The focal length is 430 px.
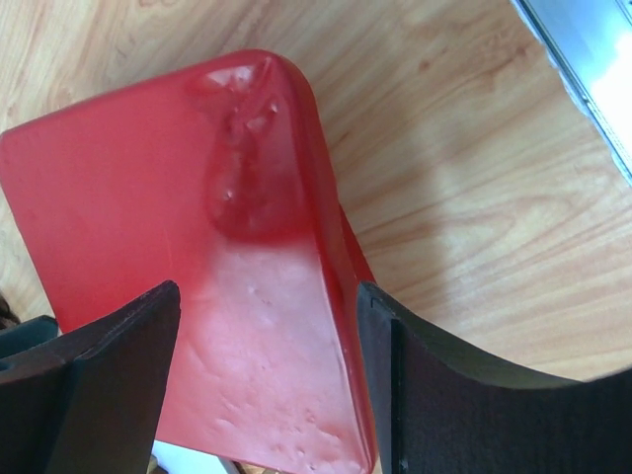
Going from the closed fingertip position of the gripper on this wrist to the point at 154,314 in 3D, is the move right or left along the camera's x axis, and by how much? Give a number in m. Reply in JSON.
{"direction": "left", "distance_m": 0.028}

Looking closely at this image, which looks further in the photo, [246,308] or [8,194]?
[8,194]

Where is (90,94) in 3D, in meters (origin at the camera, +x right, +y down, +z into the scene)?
(-0.143, -0.090, 0.257)

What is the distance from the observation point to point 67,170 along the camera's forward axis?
0.185 metres

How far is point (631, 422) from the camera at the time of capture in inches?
1.49

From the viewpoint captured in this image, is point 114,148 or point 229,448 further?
point 229,448

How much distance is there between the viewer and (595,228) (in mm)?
165

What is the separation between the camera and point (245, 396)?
187mm

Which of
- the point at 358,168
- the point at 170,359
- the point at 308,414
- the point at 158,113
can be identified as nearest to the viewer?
the point at 170,359

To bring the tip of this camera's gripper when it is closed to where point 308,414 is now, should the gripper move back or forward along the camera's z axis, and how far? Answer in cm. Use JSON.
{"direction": "forward", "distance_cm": 2.7}

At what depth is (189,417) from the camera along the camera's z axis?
0.210 metres

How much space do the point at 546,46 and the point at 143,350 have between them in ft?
0.523

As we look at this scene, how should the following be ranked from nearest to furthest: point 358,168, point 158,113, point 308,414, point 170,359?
point 170,359 → point 158,113 → point 308,414 → point 358,168

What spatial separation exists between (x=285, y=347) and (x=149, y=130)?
99 millimetres

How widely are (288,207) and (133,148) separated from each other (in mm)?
71

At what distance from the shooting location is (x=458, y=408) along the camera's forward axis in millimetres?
64

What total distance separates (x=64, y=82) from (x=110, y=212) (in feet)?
0.462

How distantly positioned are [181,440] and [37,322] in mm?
152

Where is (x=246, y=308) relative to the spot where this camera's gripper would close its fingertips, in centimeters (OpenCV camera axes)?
(-1.1, 1.0, 2.1)

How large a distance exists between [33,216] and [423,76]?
0.658 feet

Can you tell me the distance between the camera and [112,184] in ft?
0.578

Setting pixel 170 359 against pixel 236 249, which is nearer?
pixel 170 359

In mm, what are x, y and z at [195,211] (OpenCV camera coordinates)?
(-47, -10, 162)

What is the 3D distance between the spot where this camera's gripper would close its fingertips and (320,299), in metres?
0.020

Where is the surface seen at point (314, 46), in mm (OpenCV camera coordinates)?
(-1, -82, 183)

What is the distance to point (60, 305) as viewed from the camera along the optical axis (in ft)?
0.752

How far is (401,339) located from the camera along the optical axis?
0.094 m
